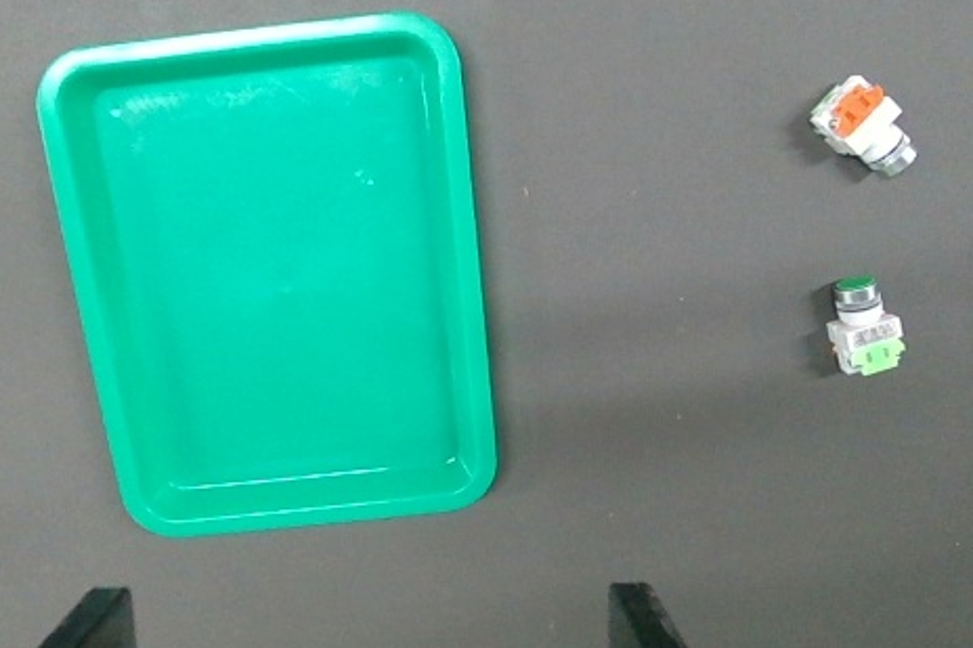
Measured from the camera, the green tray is 0.539 meters away.
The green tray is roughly 0.261 meters across.
